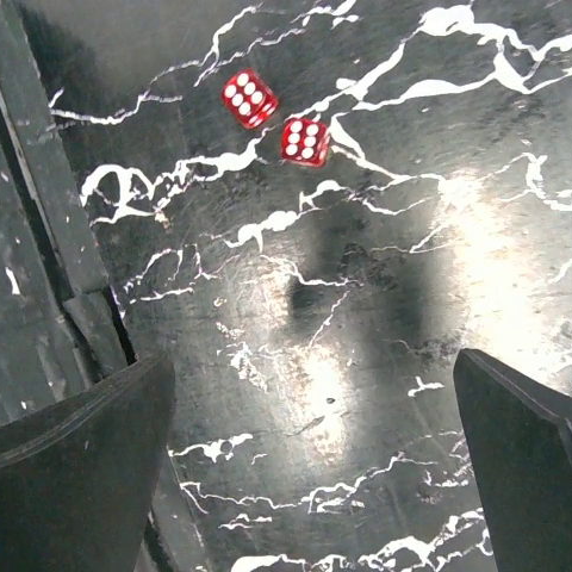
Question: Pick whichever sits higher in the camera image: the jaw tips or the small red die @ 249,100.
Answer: In the camera image, the small red die @ 249,100 appears higher than the jaw tips.

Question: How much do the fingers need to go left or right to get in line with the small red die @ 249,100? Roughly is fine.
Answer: 27 mm to the left to line up with the small red die @ 249,100.

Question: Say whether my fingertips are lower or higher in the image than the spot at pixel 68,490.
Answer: The fingertips are higher in the image.

